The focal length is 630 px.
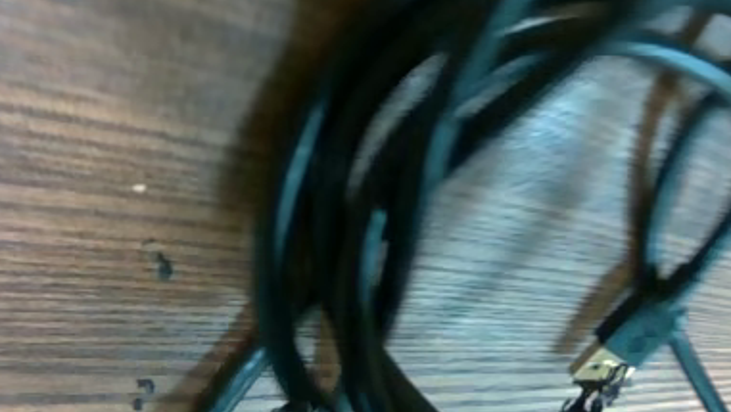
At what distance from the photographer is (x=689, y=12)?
121 millimetres

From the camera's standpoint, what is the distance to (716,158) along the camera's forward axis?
154 mm

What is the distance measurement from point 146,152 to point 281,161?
19 millimetres

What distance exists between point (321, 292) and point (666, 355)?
145mm

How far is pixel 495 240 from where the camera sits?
0.440ft

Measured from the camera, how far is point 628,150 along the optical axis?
5.41 inches

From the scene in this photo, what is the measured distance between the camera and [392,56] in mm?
96

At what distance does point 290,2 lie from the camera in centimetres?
9.0

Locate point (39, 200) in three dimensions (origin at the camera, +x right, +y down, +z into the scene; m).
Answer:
(-0.044, -0.001, 0.090)

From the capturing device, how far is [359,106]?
3.85 inches

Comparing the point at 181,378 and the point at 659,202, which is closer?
the point at 181,378

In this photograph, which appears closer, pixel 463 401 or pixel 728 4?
pixel 728 4

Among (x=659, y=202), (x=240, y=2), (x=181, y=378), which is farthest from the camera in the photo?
(x=659, y=202)

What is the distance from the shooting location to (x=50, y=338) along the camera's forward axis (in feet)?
0.33

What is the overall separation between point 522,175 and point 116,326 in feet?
0.26

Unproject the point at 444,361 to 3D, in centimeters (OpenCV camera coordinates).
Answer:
(1.9, 3.7, 14.7)

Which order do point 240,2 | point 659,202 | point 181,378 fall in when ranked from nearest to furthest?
1. point 240,2
2. point 181,378
3. point 659,202

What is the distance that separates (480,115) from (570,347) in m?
0.10

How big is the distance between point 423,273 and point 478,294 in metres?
0.02

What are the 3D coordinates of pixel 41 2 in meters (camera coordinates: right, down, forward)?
(-0.038, -0.024, 0.078)

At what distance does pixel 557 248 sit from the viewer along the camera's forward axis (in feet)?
0.47

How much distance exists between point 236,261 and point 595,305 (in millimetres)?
104

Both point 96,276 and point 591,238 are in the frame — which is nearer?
point 96,276
